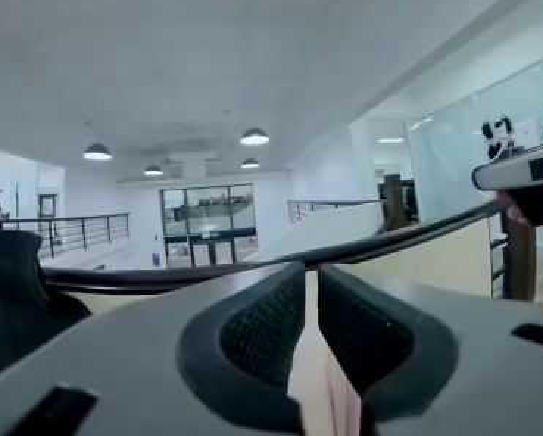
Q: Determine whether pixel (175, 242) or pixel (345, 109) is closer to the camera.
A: Pixel (345, 109).
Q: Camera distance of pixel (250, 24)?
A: 240 cm.
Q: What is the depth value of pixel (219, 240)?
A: 742 cm.
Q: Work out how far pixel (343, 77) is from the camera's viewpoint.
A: 262 cm.
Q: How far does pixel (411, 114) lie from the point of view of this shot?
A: 345 cm.
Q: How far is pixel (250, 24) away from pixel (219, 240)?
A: 622 cm.
